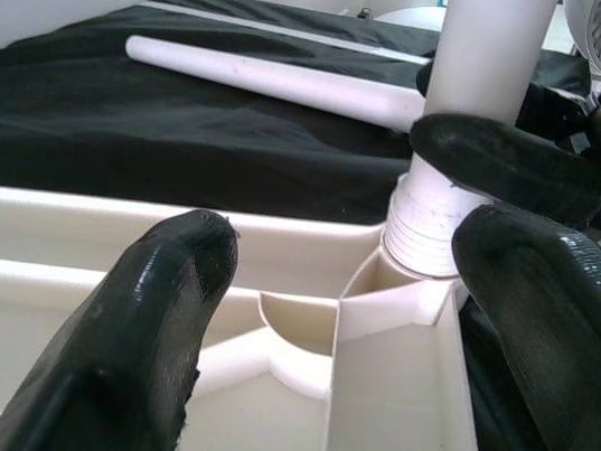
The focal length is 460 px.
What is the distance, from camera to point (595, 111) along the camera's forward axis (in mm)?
180

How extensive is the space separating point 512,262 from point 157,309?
0.193 feet

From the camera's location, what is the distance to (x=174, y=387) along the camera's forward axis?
0.226 ft

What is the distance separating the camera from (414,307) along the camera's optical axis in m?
0.23

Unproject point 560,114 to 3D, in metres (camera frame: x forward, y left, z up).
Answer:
(0.191, -0.111, 0.047)

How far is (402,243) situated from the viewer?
0.22 metres

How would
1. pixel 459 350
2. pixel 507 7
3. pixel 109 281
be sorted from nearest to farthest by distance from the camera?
pixel 109 281
pixel 507 7
pixel 459 350

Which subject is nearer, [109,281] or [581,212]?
[109,281]

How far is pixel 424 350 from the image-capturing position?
0.23 metres

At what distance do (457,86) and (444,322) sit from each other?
0.12 m

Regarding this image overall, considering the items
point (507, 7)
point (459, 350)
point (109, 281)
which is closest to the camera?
point (109, 281)

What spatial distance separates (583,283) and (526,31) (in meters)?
0.12

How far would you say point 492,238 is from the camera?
8.6 centimetres

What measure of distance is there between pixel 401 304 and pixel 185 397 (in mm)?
168

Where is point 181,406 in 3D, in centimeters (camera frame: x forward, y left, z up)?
(7.4, 1.9, -2.9)

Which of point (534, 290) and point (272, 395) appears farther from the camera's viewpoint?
point (272, 395)

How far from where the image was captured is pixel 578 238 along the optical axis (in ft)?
0.24

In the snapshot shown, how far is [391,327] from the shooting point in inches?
9.16

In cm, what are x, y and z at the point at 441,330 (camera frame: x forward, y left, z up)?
(22.8, -7.0, -5.2)

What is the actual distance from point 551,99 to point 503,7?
5.8cm

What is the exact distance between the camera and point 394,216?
227 mm

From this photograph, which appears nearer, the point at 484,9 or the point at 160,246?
the point at 160,246

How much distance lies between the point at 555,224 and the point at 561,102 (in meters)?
0.14
